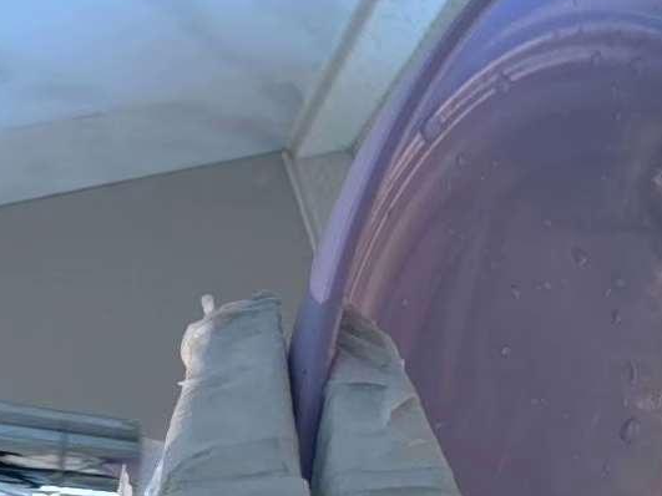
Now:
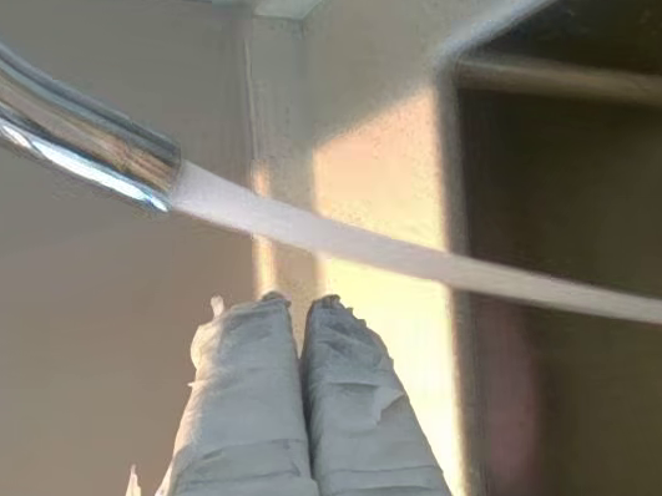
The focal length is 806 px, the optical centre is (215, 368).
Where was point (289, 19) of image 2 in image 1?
[337, 151]
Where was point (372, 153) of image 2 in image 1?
hidden
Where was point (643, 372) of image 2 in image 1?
out of view
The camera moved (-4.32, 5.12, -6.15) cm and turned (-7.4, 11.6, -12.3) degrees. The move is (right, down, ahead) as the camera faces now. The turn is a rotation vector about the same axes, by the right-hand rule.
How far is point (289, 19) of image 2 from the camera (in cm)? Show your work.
Match in image 1: (337, 151)
Lens distortion: small
With the camera's turn undone = (337, 151) rotated by (7.4, -11.6, 12.3) degrees = (231, 54)
Parallax in x = 231 - 289 = -58 px
Pixels from centre = 231 - 215 = 16 px
Depth = (focal length × move right - pixels from centre × move ahead) / parallax = (806 × (-4.32) - 16 × (-6.15)) / (-58) = (-3481.92 - (-98.4)) / (-58) = -3383.52 / (-58) = 58.3 cm
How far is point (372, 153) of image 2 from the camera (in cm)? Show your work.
Match in image 1: hidden, so can't triangulate
Depth by eye ≈ 51.6 cm
